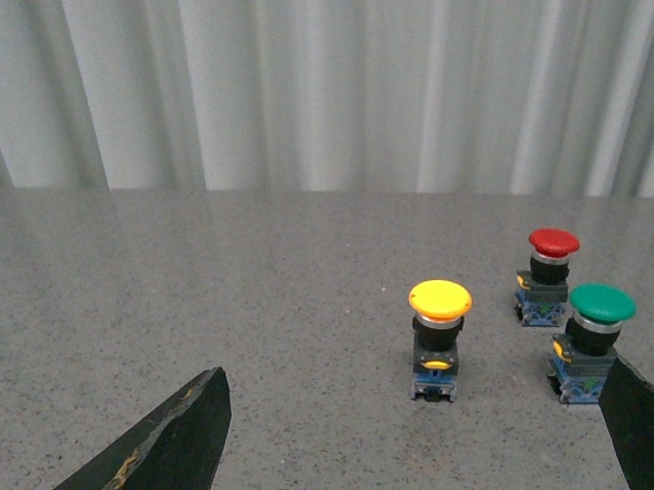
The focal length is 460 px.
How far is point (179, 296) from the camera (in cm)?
41.9
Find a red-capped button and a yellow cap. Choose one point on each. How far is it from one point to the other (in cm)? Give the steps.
Red-capped button: pixel (557, 243), depth ≈ 35.1 cm
Yellow cap: pixel (437, 298), depth ≈ 27.9 cm
Gap across the image ≈ 11.1 cm
Depth gap = 35.1 − 27.9 = 7.2 cm
Distance = √(gap across the image² + depth gap²) = √(11.1² + 7.2²) = 13.2 cm
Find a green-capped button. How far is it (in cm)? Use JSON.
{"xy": [600, 303], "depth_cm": 27.4}
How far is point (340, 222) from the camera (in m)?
0.574
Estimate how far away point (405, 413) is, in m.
0.297
